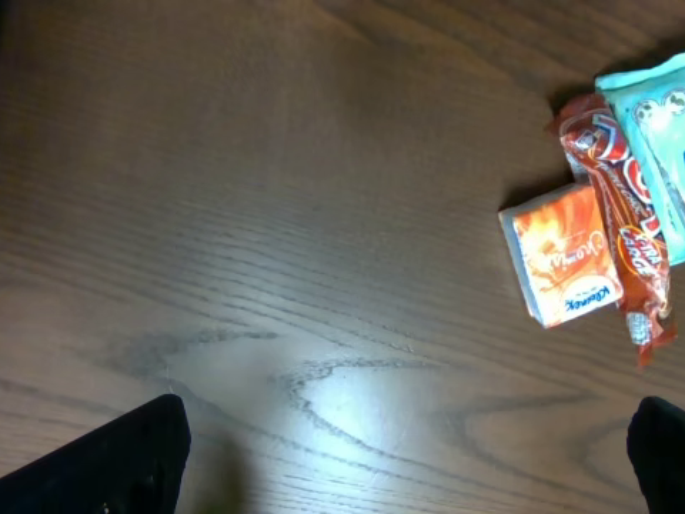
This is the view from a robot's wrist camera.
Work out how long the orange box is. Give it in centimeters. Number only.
7.4
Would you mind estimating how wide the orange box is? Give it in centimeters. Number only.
5.3
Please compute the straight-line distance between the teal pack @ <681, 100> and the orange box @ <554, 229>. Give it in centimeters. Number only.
9.7
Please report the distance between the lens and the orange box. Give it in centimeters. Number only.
25.9
